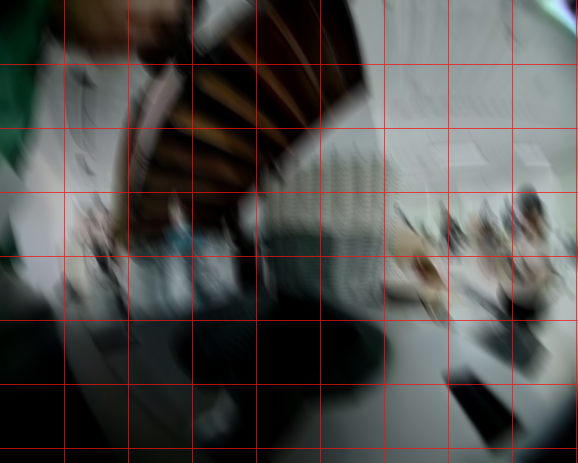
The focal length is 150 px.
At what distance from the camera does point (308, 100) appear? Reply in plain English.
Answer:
Somewhere near 1141mm.
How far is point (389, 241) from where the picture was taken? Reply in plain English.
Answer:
I'd estimate 302mm.
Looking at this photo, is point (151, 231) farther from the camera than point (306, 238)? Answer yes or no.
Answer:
yes
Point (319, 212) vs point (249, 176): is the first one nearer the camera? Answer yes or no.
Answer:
yes
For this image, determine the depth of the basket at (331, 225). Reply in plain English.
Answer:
Depth: 289mm.
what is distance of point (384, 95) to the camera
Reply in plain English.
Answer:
About 1083mm.
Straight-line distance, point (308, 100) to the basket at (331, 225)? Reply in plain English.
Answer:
They're about 1488mm apart.
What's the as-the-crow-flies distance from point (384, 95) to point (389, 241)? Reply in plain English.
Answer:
~1791mm
